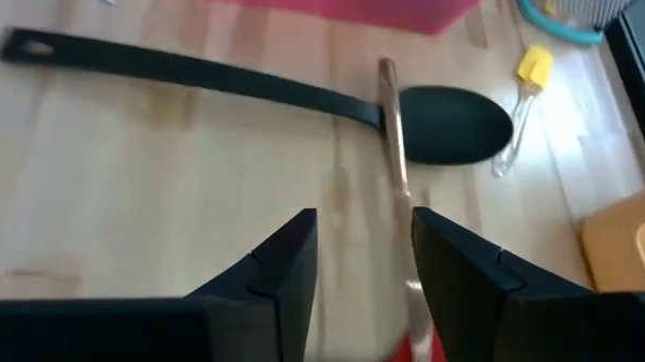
Compute the distance between the fingertips and the black spoon at (x=455, y=124). I need it in cm. No need to be exact. 19 centimeters
